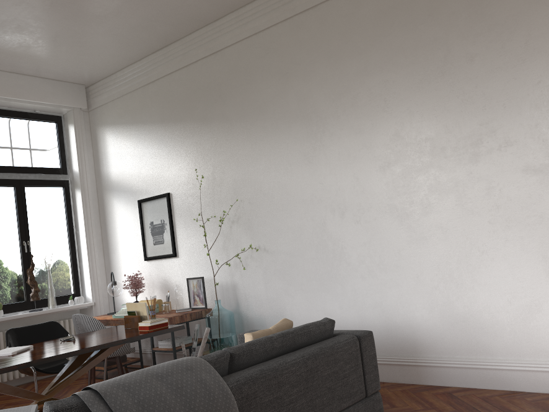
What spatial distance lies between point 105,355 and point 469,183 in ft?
11.1

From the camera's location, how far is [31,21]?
5.77m

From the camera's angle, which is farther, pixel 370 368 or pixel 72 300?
pixel 72 300

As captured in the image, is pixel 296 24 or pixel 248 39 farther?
pixel 248 39

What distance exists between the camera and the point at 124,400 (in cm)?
249

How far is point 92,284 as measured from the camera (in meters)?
7.66

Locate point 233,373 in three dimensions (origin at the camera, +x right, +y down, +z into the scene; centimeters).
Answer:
(-24, 96, 313)

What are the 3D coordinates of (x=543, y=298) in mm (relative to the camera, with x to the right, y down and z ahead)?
(2043, 707, 4177)

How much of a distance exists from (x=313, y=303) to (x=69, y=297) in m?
3.90

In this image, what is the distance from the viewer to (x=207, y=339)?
234 inches

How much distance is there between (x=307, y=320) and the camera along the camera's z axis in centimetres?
559

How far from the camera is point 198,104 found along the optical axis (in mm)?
6559

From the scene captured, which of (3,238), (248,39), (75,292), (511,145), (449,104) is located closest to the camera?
(511,145)

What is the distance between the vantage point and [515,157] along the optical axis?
4299 mm

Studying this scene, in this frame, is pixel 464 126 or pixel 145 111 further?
pixel 145 111

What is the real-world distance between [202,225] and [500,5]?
3.52 metres

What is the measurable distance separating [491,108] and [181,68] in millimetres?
3794

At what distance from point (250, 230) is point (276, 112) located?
1.31m

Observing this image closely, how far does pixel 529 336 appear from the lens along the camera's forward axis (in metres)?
4.24

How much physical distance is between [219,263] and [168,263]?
2.97 feet

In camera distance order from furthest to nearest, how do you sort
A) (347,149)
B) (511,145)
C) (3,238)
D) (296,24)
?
(3,238), (296,24), (347,149), (511,145)

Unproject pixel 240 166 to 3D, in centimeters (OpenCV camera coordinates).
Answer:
(-38, -44, 615)

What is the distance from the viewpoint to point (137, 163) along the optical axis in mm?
7336
